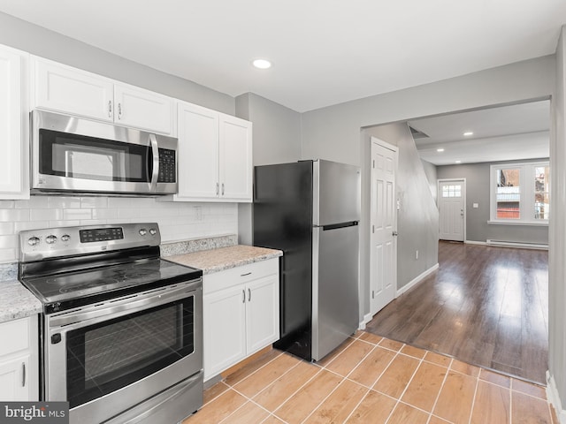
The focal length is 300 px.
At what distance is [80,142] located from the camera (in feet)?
5.73

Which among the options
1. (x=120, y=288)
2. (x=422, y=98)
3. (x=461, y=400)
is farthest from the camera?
(x=422, y=98)

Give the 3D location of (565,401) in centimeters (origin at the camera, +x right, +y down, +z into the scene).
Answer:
(167, 112, 177)

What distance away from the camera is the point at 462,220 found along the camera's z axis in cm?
948

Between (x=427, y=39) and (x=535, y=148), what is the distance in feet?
22.0

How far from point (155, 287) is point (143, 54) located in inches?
67.0

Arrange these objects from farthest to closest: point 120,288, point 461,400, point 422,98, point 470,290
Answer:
point 470,290 → point 422,98 → point 461,400 → point 120,288

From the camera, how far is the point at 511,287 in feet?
15.4

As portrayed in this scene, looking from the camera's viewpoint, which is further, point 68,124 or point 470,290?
point 470,290

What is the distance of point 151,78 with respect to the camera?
2.43 metres

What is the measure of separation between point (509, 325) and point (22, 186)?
4434 mm

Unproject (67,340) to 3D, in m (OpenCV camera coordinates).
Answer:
(-1.01, 0.60, 1.41)

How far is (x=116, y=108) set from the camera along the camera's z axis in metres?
1.92

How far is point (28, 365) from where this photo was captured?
1.36 m

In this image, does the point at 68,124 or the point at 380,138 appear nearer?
the point at 68,124

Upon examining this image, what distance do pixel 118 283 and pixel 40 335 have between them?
1.24ft

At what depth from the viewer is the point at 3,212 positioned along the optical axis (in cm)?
174

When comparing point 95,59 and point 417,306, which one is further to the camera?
point 417,306

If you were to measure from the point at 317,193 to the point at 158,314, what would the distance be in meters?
1.48

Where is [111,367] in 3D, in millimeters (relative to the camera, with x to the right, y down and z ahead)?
(-895, 816, 1567)

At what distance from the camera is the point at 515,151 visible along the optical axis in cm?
712

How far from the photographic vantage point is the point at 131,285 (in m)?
1.60

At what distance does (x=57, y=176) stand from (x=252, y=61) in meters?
1.55
